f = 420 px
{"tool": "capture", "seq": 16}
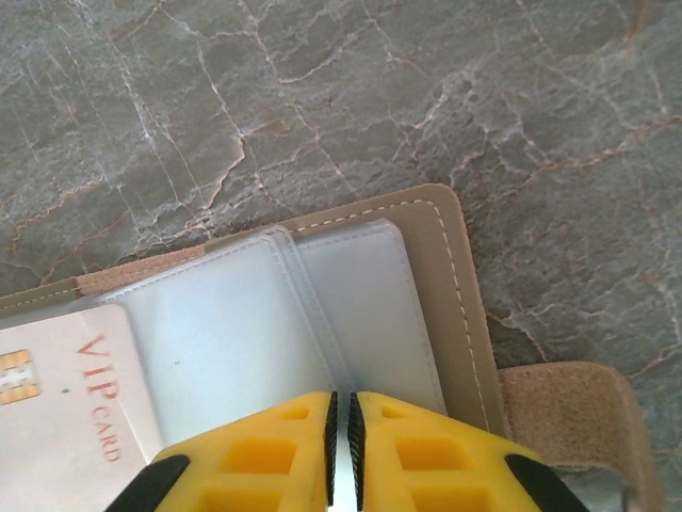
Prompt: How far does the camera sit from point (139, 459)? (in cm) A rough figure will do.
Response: ~10 cm

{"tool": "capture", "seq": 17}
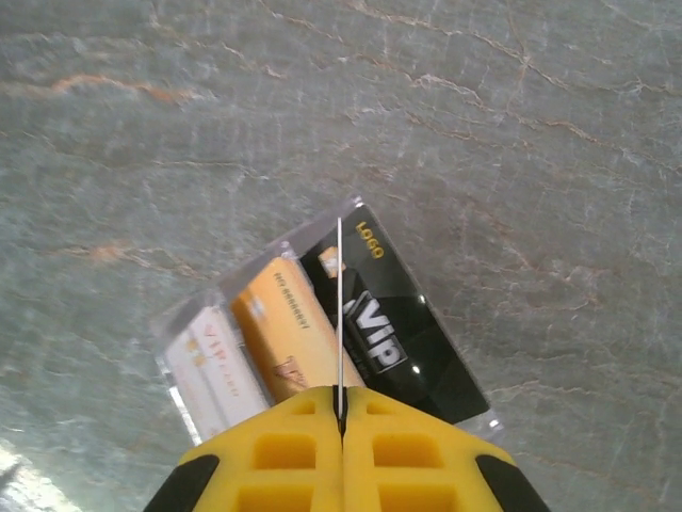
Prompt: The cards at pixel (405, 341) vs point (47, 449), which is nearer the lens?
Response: The cards at pixel (405, 341)

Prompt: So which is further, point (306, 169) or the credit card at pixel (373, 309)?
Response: Point (306, 169)

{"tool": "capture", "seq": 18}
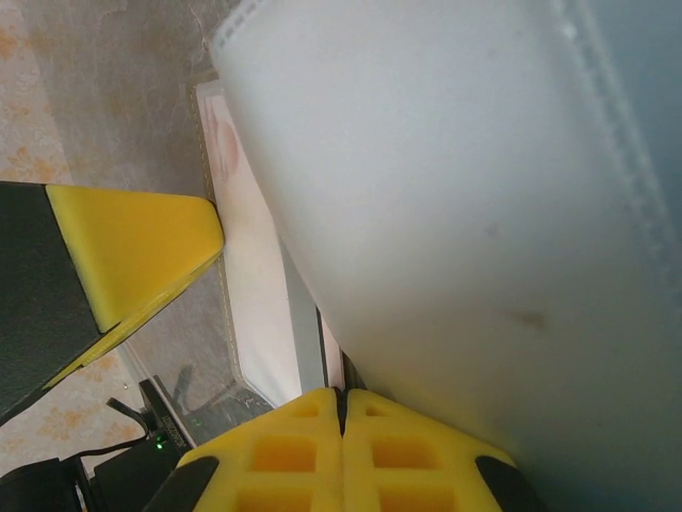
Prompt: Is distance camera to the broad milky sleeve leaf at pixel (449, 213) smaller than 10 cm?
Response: Yes

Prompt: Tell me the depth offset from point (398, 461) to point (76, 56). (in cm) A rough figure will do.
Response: ~18 cm

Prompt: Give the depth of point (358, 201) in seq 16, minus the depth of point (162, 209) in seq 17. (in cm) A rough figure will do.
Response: -14 cm

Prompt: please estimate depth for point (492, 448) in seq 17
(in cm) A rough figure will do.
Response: ~7 cm

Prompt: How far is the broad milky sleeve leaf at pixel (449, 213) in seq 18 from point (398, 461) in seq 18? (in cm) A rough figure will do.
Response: ~4 cm

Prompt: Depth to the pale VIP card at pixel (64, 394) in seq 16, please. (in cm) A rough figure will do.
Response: ~10 cm

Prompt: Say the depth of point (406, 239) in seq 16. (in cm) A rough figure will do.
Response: ~9 cm

